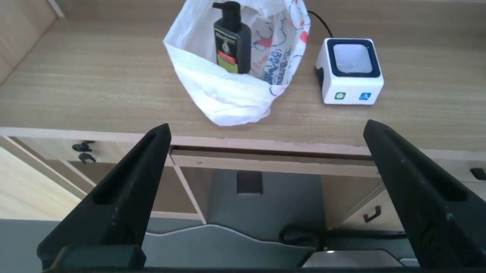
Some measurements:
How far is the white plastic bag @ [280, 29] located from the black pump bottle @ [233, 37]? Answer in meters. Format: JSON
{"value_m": 0.170}
